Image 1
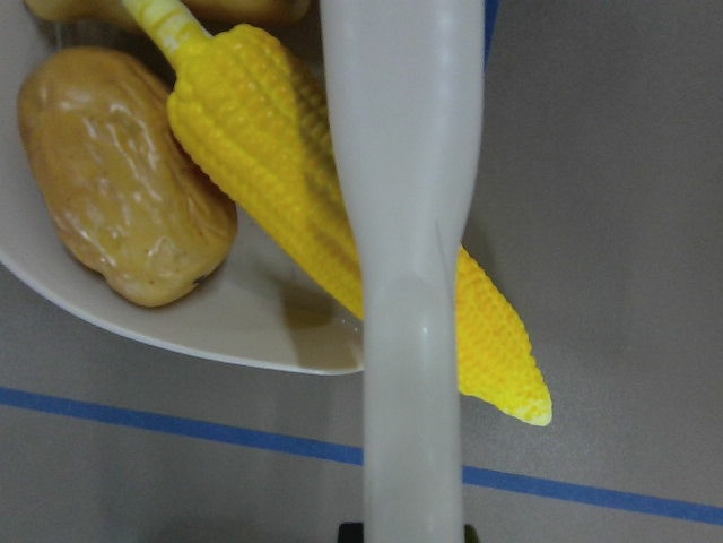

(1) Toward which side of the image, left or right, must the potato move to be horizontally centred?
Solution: right
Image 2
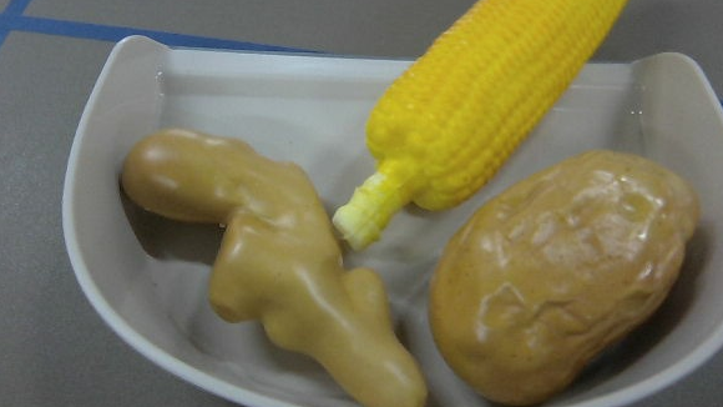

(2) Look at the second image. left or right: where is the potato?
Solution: right
